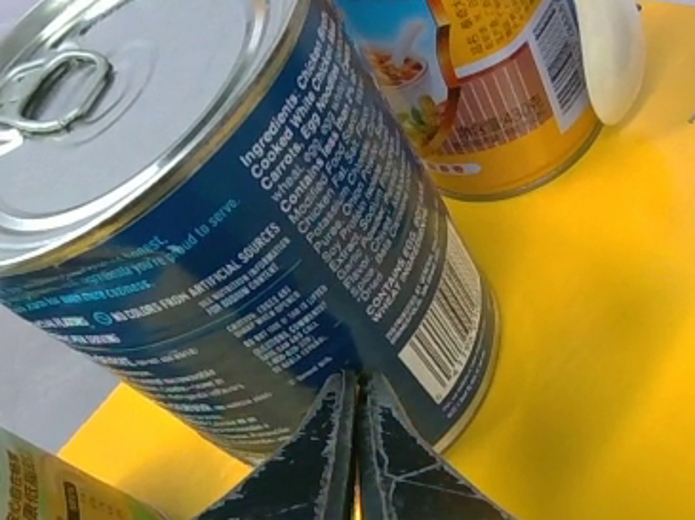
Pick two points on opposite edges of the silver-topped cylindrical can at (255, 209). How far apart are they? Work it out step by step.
True size ≈ 7.6 cm
Edges: (42, 328), (400, 130)
Size in pixels = √((400 - 42)² + (328 - 130)²) = 409 px
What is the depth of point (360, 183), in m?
0.13
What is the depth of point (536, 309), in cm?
19.8
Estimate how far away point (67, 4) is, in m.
0.15
